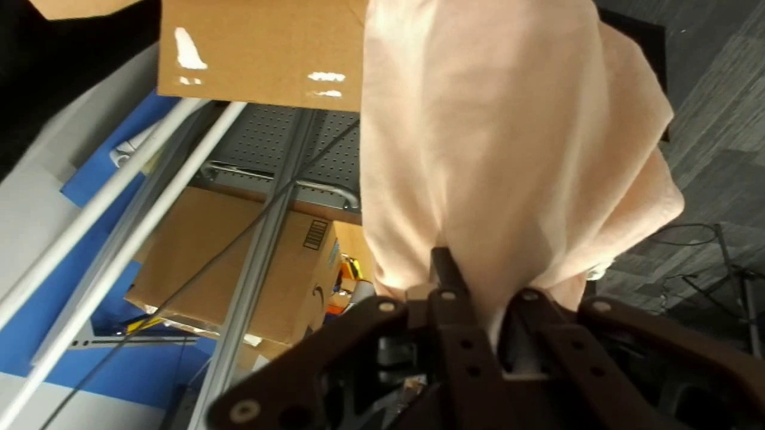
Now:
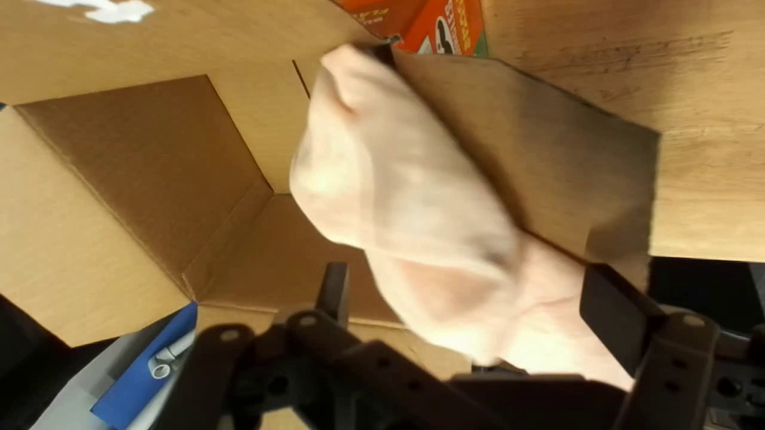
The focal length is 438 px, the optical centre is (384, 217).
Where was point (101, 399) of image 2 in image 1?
[67, 184]
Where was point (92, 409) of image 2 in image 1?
[61, 190]
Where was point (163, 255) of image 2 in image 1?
out of view
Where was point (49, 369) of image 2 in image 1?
[16, 113]
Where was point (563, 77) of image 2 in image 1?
out of view
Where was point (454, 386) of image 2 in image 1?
on the gripper
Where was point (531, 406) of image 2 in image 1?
on the gripper
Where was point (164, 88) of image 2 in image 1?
out of view
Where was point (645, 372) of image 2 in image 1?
on the gripper
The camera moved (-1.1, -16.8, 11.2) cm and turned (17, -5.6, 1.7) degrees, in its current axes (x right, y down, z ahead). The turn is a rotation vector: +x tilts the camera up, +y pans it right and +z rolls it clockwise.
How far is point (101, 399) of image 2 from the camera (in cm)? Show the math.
Match in image 1: (67, 184)
Lens distortion: small
Without the rotation = (67, 184) rotated by (-17, 5.6, -1.7) degrees = (123, 322)
Parallax in y = 322 - 399 = -77 px
Pixels from centre = 322 - 217 = 105 px
Depth = (focal length * move down - pixels from centre * move ahead) / parallax = (438 * (-16.8) - 105 * 11.2) / (-77) = (-7358.4 - 1176) / (-77) = -8534.4 / (-77) = 110.8 cm
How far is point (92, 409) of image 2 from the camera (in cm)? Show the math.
Match in image 1: (61, 190)
Lens distortion: small
Without the rotation = (61, 190) rotated by (-17, 5.6, -1.7) degrees = (116, 328)
Parallax in y = 328 - 409 = -81 px
Pixels from centre = 328 - 217 = 111 px
Depth = (focal length * move down - pixels from centre * move ahead) / parallax = (438 * (-16.8) - 111 * 11.2) / (-81) = (-7358.4 - 1243.2) / (-81) = -8601.6 / (-81) = 106.2 cm
